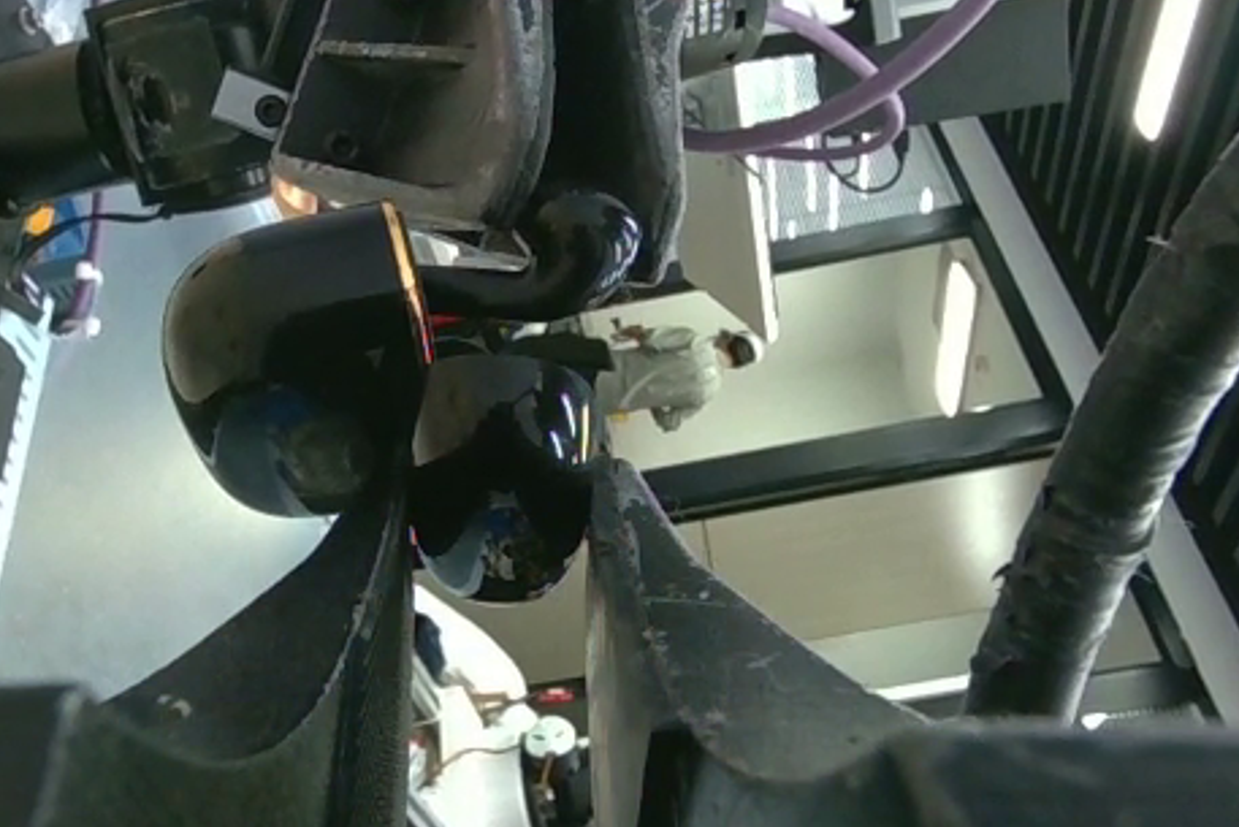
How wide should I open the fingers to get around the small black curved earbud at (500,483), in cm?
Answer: Probably around 1.9 centimetres.
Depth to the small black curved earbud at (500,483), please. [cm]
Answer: Maybe 12.8 centimetres.
